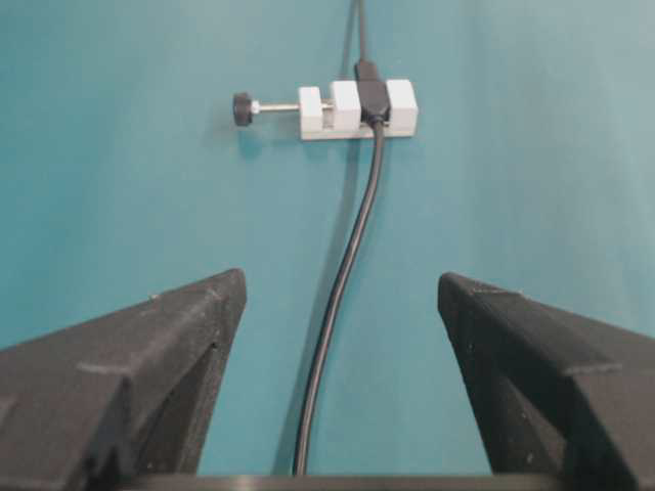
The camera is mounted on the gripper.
Prompt: Which one is less deep in the scene, the spot at pixel (210, 115) or the spot at pixel (433, 430)?
Response: The spot at pixel (433, 430).

Prompt: Which one is less deep in the scene, the spot at pixel (111, 462) or the spot at pixel (295, 282)?
Response: The spot at pixel (111, 462).

Prompt: Which one is less deep in the scene, the spot at pixel (213, 86) or the spot at pixel (89, 262)?
Response: The spot at pixel (89, 262).

Prompt: Work out how far the spot at pixel (206, 84) is from the camera's viewpoint.
Response: Roughly 37.7 centimetres.

